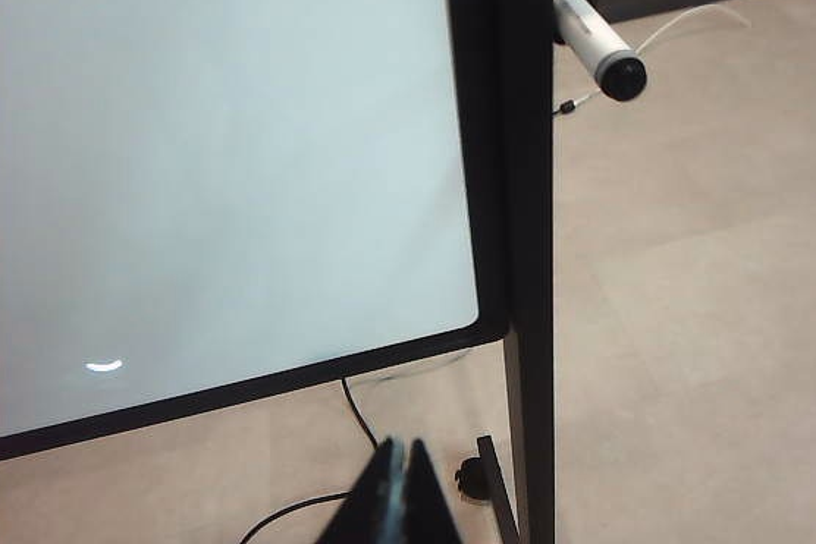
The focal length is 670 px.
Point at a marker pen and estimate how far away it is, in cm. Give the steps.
Location: (592, 46)
Opposite edges: (574, 53), (608, 22)
Size in the image = √((608 - 574)² + (53 - 22)²) = 46 px
Real size ≈ 1.6 cm
Distance from the camera = focal length × real size / size in the image = 670 × 1.6 / 46 = 23.3 cm
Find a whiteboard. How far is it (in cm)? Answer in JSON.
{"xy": [225, 104], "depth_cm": 25.1}
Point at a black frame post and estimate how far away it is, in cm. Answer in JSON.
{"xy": [515, 178], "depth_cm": 28.9}
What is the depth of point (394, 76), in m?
0.261
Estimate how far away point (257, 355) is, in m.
0.335
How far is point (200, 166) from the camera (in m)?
0.264
